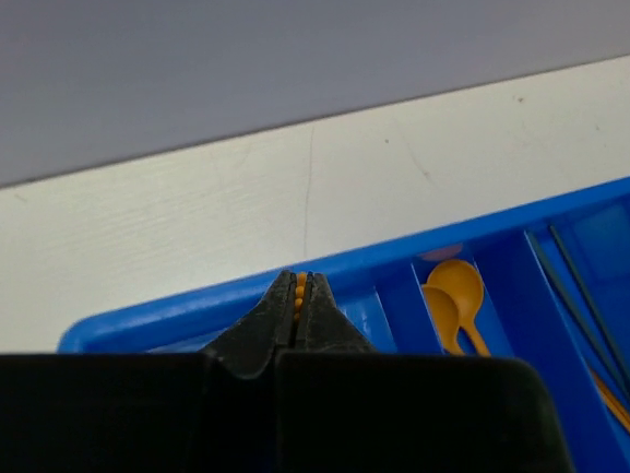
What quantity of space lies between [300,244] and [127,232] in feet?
0.371

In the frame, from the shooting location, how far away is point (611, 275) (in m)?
0.300

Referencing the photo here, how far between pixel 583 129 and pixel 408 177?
0.191 meters

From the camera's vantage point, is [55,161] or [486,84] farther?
[486,84]

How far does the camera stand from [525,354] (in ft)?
0.940

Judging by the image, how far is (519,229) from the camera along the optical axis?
254 mm

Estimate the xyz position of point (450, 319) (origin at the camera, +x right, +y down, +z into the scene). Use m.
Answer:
(0.088, 0.054, 0.277)

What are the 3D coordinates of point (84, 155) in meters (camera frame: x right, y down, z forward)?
(-0.147, -0.052, 0.273)

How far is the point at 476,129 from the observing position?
362 millimetres

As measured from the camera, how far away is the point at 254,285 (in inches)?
7.68

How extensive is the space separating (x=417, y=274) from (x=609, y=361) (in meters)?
0.146

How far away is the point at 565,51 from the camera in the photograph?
0.378m

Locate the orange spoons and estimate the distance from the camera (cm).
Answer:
(454, 295), 28.4 cm

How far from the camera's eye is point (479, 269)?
30.7 cm

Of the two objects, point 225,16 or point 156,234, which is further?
point 156,234

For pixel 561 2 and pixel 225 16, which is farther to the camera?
pixel 561 2

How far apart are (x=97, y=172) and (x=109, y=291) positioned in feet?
0.267

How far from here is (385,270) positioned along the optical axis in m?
0.235
